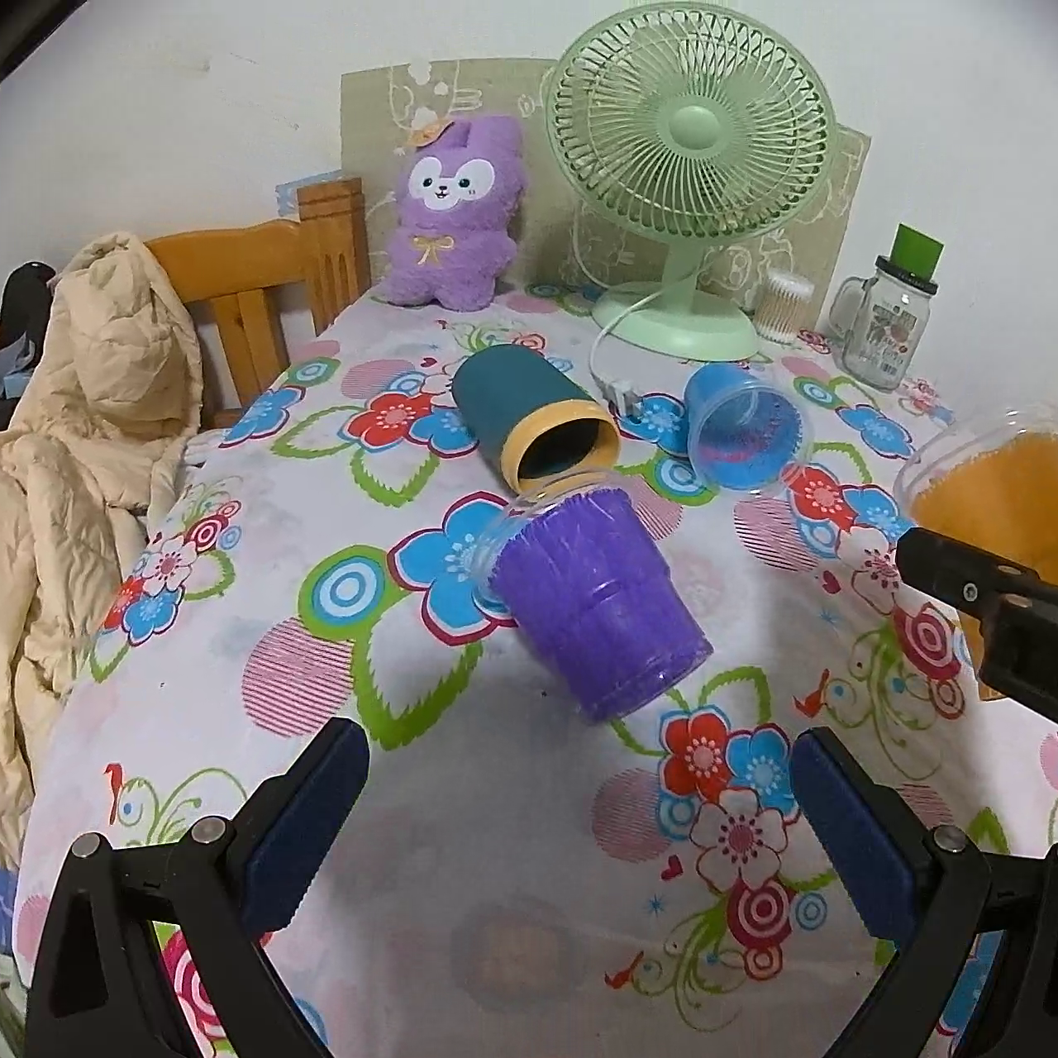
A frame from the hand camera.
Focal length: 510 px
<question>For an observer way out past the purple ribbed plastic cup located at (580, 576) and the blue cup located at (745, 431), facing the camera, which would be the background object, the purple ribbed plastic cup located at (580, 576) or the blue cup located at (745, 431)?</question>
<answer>the purple ribbed plastic cup</answer>
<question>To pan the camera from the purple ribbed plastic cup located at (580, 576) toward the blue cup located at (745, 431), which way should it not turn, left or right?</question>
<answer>left</answer>
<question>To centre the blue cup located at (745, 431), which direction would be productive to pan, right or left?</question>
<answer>right</answer>
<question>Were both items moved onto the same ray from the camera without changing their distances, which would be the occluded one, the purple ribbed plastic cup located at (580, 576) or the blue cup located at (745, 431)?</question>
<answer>the blue cup</answer>
